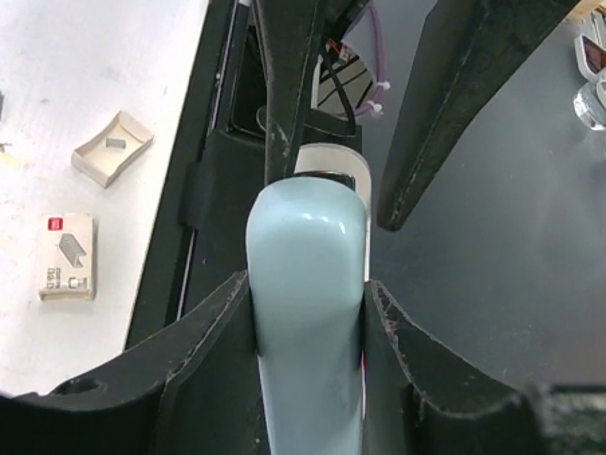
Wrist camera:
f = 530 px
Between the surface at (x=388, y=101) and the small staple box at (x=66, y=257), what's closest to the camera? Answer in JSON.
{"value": "small staple box at (x=66, y=257)"}
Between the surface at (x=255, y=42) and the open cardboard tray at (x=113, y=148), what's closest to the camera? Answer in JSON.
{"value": "open cardboard tray at (x=113, y=148)"}
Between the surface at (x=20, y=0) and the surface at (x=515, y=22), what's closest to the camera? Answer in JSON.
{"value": "surface at (x=515, y=22)"}
